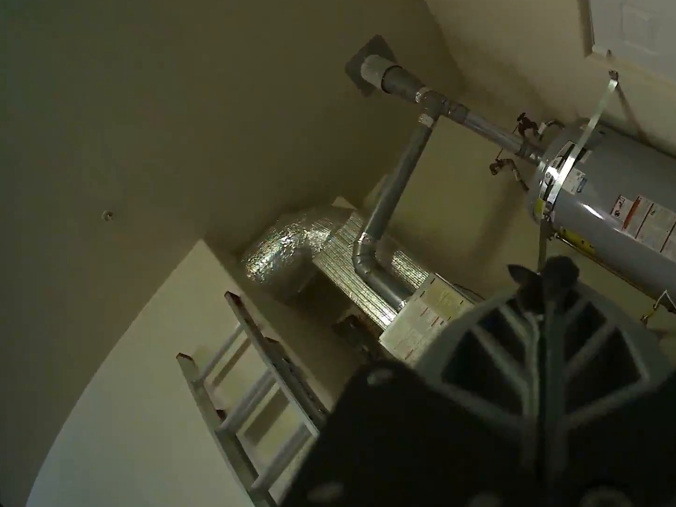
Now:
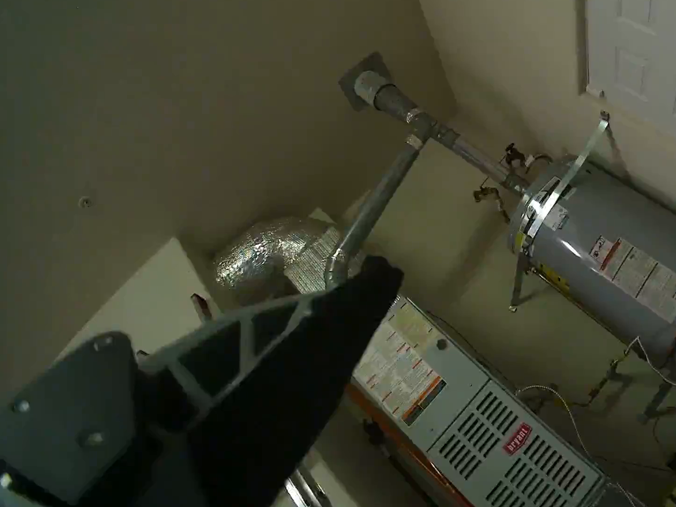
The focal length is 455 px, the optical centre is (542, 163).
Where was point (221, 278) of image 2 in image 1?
[252, 273]
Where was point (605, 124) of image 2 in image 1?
[615, 83]
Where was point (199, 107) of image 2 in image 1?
[210, 108]
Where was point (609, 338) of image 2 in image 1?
[637, 294]
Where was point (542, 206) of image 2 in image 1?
[559, 172]
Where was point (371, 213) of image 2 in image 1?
[391, 195]
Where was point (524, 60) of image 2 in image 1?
[527, 26]
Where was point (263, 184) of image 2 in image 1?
[282, 178]
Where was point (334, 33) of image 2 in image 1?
[334, 21]
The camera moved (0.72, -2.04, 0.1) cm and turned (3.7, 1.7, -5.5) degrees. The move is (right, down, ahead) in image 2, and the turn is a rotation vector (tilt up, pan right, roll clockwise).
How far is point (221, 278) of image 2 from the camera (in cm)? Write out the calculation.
In image 1: (252, 273)
Lens distortion: too large to triangulate
Depth by eye: about 205.0 cm
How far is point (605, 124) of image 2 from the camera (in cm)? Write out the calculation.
In image 1: (615, 83)
Lens distortion: small
Corrected for the turn = (615, 83) rotated by (-3.7, -1.7, 5.5) degrees = (606, 120)
Parallax in y = 120 - 124 = -4 px, too small to triangulate
Depth by eye: about 210.1 cm
